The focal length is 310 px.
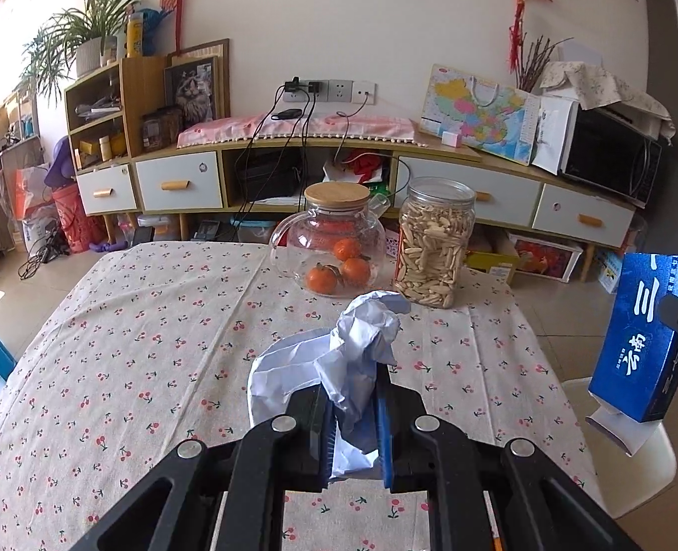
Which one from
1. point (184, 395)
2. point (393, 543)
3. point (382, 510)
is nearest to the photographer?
point (393, 543)

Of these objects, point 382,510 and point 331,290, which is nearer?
point 382,510

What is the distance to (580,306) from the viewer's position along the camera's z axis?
34.64 inches

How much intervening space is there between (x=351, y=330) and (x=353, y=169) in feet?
3.03

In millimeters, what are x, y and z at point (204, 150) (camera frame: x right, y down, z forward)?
(-437, -407, 873)

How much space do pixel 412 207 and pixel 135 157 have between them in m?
1.08

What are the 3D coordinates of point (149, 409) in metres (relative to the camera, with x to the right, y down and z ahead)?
(-0.197, 0.134, 0.250)

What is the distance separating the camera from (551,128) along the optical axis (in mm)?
745

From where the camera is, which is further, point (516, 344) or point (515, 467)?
point (516, 344)

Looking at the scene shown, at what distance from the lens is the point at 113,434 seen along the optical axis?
21.7 centimetres

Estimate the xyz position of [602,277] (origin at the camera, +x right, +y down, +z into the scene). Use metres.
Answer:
(1.165, -0.007, 0.994)

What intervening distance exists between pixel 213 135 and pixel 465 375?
100.2cm

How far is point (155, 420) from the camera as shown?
0.24 m

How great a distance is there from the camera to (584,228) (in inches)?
33.22

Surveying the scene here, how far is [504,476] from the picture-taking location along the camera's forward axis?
5.7cm

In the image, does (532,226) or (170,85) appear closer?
(532,226)

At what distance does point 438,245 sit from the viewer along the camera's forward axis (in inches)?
13.97

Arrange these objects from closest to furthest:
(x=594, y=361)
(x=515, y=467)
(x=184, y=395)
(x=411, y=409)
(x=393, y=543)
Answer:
(x=515, y=467), (x=411, y=409), (x=393, y=543), (x=184, y=395), (x=594, y=361)

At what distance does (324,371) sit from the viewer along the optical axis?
0.09m

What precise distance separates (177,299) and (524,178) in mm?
969

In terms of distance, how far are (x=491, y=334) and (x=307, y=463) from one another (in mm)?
347

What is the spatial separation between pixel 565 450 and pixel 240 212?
106.9 centimetres

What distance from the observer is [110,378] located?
27.3 centimetres
